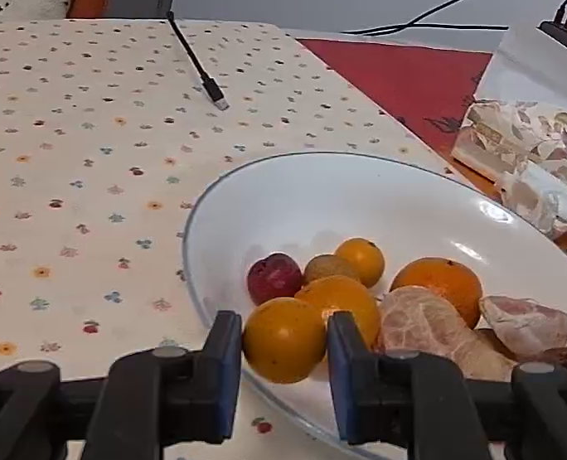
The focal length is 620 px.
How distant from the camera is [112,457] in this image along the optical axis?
7.3 centimetres

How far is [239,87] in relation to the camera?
1.555 ft

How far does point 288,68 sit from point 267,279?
1.059 ft

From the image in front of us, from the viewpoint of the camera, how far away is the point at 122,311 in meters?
0.26

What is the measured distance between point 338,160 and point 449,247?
0.08 meters

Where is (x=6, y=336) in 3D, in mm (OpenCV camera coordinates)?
(-109, 44, 225)

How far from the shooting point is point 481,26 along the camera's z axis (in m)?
0.96

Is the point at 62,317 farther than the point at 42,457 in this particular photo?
Yes

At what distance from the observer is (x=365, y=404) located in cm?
10.4

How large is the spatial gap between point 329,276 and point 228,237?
4.8cm

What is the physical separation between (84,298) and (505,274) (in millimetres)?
212

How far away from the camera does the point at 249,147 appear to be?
399mm

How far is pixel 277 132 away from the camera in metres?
0.43

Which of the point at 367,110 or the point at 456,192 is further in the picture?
the point at 367,110

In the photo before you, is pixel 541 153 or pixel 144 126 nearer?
pixel 144 126

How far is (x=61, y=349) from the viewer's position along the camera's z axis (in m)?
0.23

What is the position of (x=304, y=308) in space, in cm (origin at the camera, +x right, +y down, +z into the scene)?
(0.5, 2.0, 15.6)

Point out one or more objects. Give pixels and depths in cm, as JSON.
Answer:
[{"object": "small red fruit", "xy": [274, 275], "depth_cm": 25.9}, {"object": "white plate", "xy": [345, 191], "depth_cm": 32.8}]
